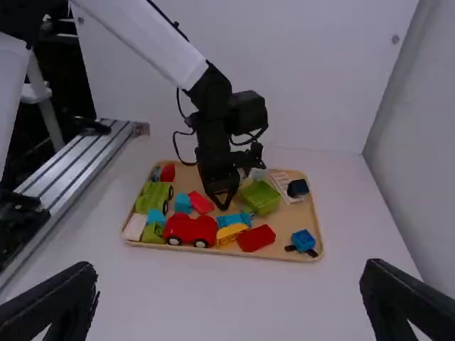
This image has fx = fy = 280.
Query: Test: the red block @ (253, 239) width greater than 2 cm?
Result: Yes.
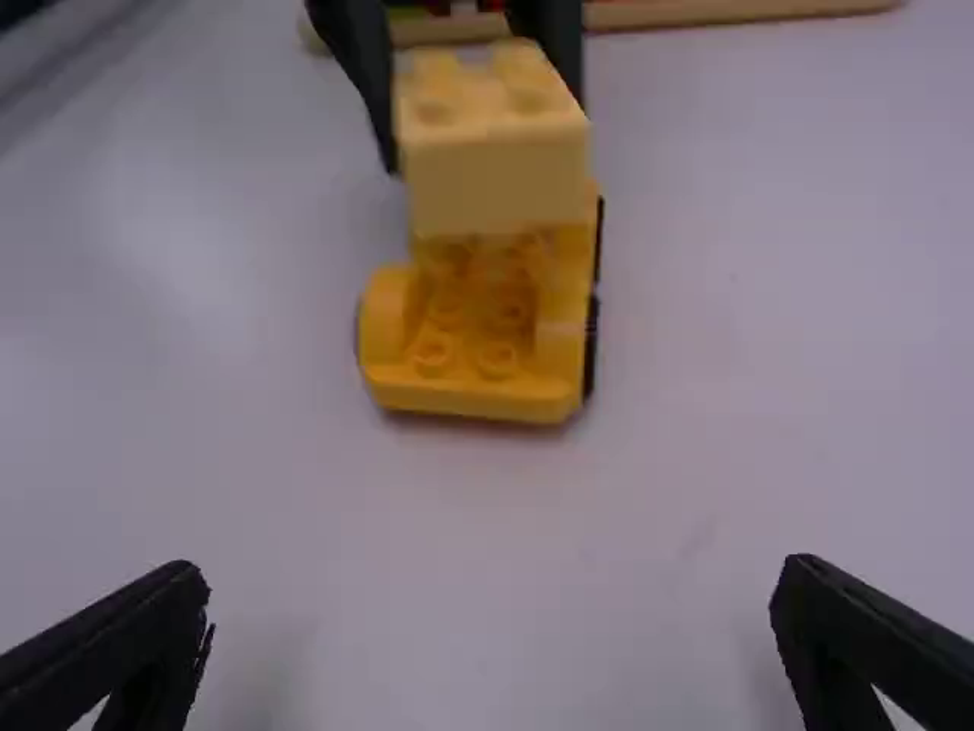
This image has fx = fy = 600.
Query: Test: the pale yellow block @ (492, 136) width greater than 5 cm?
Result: No.
